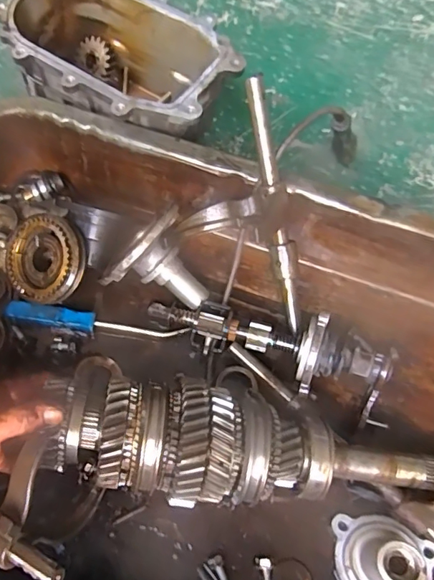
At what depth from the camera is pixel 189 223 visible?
0.49 m

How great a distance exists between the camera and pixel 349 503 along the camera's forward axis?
45.6 centimetres

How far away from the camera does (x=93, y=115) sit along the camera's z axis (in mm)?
493

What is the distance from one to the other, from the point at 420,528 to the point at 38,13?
65.3cm

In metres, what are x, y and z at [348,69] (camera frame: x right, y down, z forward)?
(0.164, -0.298, 0.721)

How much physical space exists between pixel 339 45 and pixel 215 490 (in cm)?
64.1

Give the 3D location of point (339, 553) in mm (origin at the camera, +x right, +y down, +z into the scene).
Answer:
(97, 228, 429)

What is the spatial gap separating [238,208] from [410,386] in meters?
0.25

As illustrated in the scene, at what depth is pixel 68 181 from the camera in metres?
0.56

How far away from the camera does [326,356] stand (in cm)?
46.3

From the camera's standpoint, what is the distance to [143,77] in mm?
624

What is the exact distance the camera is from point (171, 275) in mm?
495

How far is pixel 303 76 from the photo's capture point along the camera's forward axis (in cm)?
70.1

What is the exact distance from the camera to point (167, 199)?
54.1 cm

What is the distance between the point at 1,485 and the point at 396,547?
0.33m

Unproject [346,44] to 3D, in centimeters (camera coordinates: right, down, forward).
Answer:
(16.8, -34.3, 74.6)
